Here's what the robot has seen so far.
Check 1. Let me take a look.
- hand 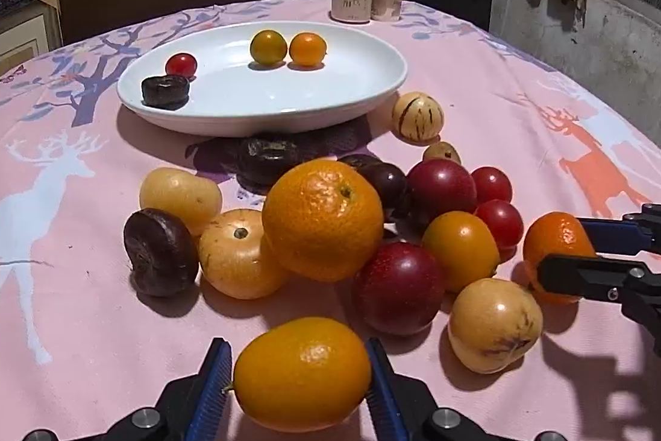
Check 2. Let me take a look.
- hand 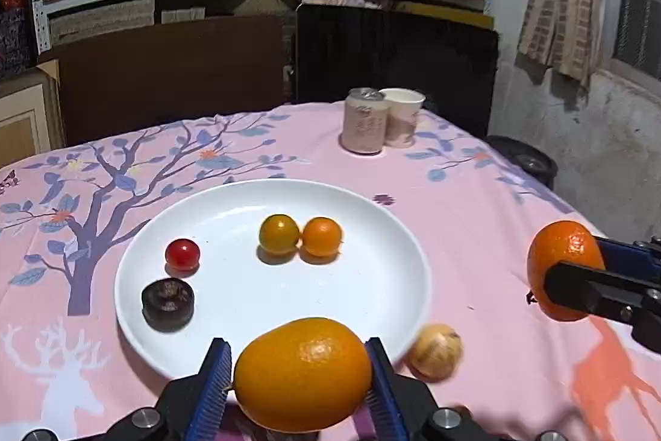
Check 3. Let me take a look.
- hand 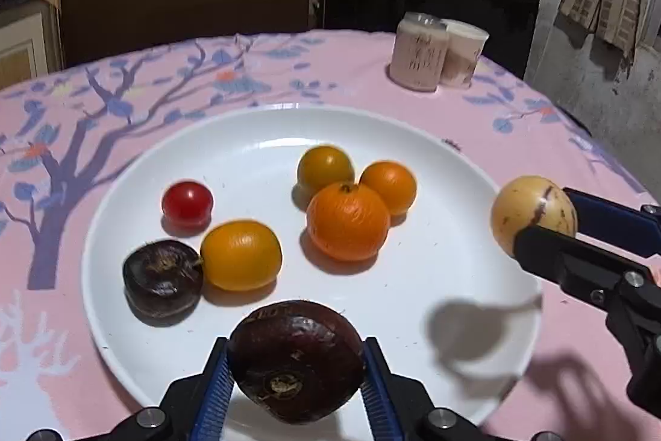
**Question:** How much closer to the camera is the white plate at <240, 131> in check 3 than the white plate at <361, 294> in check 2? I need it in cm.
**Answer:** 4.2 cm

